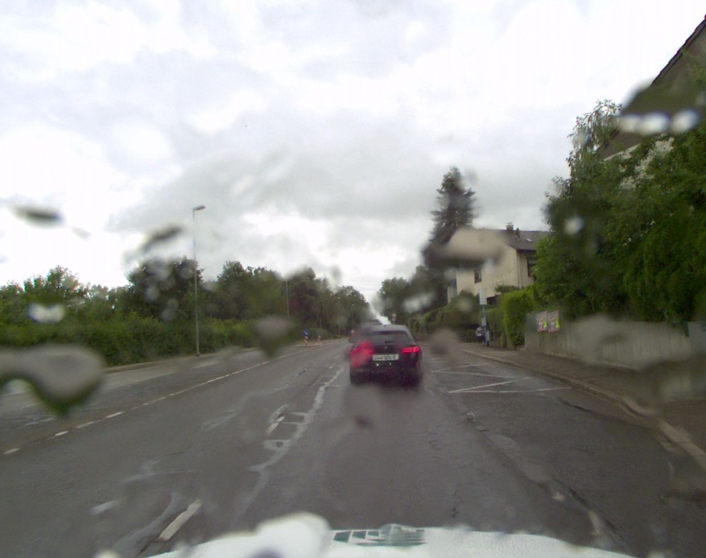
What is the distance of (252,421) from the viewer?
8727mm

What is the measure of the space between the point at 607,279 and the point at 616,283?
0.24m

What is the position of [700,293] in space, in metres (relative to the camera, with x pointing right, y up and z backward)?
(6.77, -0.29, -10.56)

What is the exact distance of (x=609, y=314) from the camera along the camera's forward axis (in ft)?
50.4

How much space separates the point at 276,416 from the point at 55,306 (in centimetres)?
2429

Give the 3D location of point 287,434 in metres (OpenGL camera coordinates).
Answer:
(-0.88, -2.12, -7.56)

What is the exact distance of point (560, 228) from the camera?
14375mm

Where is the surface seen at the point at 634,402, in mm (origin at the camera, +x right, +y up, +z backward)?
(4651, -2002, -8878)

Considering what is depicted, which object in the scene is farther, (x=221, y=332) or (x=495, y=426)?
(x=221, y=332)

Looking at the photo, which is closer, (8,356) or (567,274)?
(567,274)

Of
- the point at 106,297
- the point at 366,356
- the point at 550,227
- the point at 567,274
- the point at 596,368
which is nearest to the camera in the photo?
the point at 366,356

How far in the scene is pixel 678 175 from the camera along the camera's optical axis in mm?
10823

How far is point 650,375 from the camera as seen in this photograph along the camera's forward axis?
1186 centimetres

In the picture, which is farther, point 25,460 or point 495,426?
point 495,426

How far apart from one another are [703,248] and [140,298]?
1343 inches

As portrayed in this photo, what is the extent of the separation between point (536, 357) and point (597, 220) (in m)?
7.91

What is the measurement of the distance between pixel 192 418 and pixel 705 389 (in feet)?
28.6

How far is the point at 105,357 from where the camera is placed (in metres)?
29.8

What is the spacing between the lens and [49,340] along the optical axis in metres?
26.3

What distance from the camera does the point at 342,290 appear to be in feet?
43.4

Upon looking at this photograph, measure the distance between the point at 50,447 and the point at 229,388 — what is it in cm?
667

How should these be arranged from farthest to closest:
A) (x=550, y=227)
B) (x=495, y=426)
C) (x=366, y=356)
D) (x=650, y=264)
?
1. (x=550, y=227)
2. (x=366, y=356)
3. (x=650, y=264)
4. (x=495, y=426)

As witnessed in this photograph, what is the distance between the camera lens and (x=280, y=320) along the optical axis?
73742 mm
